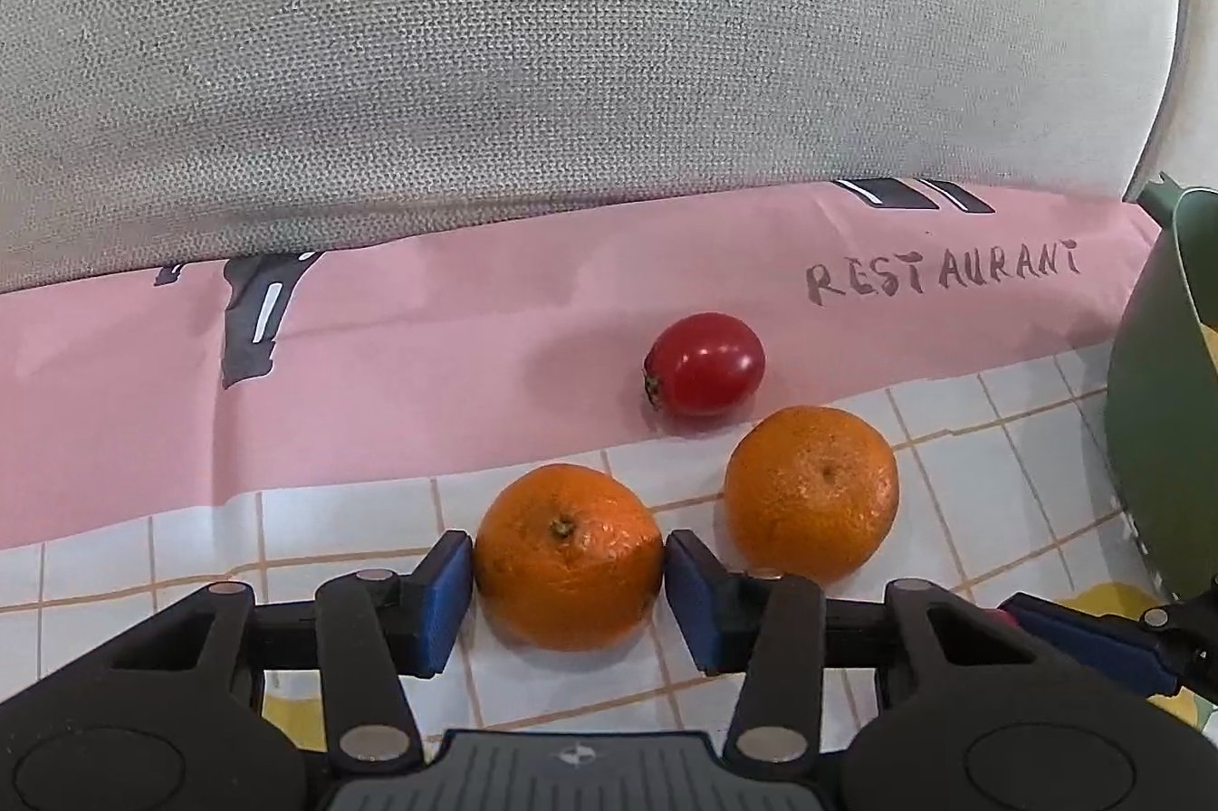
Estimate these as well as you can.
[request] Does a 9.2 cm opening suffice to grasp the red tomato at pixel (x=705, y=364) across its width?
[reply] Yes
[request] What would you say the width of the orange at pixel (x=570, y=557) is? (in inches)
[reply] 1.6 in
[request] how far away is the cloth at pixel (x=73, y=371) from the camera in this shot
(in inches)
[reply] 7.6 in
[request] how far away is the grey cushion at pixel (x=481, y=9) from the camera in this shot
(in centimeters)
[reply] 21.2 cm
